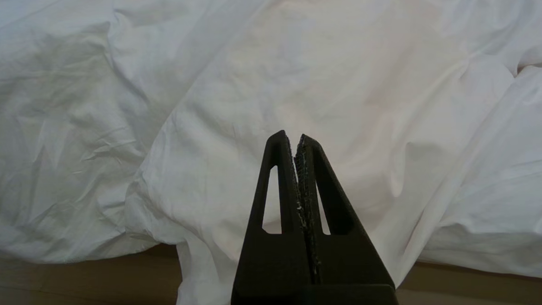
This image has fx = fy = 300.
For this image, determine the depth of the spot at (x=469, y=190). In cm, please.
around 25.6 cm

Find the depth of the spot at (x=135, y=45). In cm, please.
around 34.7 cm

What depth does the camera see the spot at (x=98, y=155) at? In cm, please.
around 34.6 cm

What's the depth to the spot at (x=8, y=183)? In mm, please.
around 328 mm

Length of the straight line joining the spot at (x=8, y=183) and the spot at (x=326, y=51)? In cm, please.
around 36.6 cm

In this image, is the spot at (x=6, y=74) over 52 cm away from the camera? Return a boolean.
false

